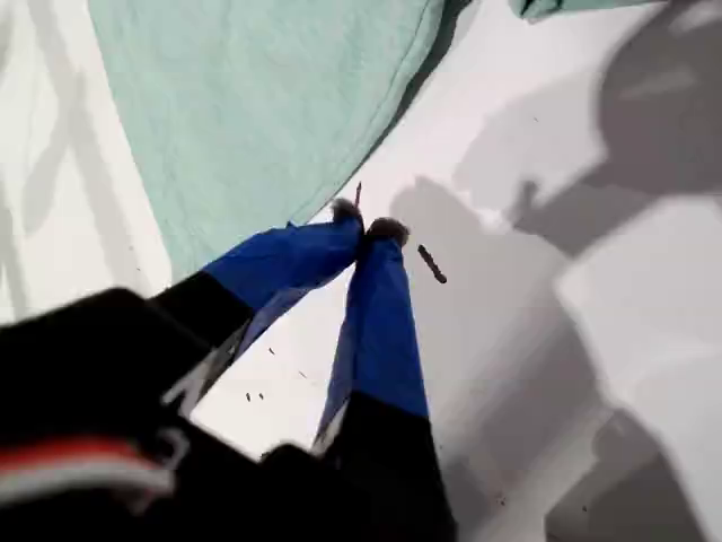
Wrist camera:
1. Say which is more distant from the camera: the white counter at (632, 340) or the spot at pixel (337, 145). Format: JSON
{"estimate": "spot at pixel (337, 145)"}
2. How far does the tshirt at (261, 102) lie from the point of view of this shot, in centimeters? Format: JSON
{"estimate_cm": 25.1}
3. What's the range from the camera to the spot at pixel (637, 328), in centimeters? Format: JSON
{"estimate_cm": 17.0}
